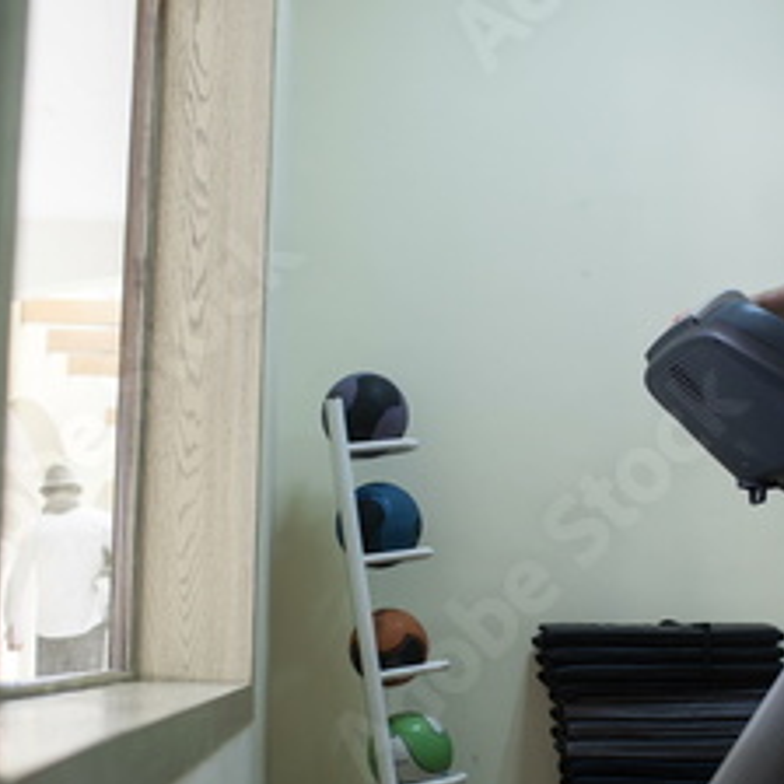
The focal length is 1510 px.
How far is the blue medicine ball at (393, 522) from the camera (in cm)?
348.2
